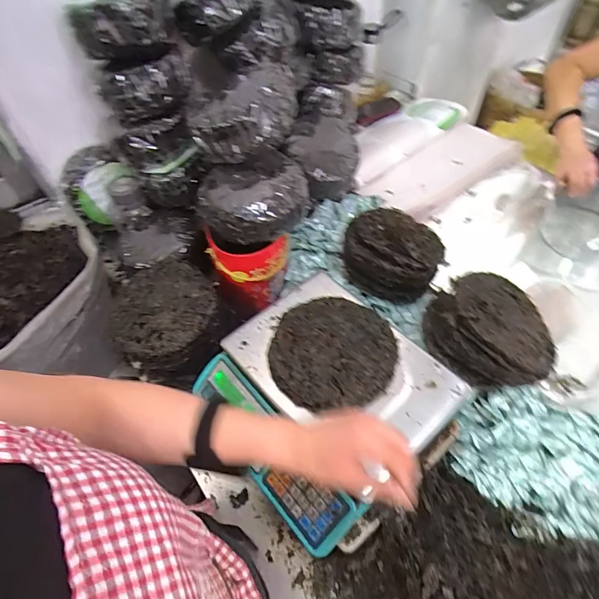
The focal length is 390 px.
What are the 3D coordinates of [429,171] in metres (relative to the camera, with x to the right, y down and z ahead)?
(0.363, -0.356, 1.076)

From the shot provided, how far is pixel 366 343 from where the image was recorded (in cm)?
60.7

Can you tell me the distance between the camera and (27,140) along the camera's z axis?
0.883m

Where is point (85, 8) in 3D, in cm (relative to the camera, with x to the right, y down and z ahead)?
(-37.5, -50.8, 67.6)

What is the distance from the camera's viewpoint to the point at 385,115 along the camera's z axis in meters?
1.178

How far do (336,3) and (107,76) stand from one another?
1.708 feet

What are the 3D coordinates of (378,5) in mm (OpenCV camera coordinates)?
(210, -783, 1028)

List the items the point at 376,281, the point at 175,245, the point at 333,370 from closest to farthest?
the point at 333,370
the point at 376,281
the point at 175,245

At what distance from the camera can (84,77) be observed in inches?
30.85

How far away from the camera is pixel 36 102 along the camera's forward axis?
2.745 feet

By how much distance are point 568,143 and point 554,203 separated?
0.446 ft

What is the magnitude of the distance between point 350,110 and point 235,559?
107.6cm

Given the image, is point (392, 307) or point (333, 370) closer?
point (333, 370)

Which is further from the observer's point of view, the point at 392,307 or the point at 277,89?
the point at 392,307

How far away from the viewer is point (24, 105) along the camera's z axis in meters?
0.838

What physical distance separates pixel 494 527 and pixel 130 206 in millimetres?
967

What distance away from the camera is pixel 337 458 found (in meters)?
0.372

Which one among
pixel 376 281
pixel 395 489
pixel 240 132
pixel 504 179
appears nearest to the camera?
pixel 395 489

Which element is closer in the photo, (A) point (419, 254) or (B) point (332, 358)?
(B) point (332, 358)

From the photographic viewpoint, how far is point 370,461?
1.200ft

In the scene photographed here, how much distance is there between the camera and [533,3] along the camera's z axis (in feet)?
3.634

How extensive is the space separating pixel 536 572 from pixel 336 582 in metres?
0.287

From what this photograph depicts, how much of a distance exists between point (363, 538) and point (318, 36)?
1020mm
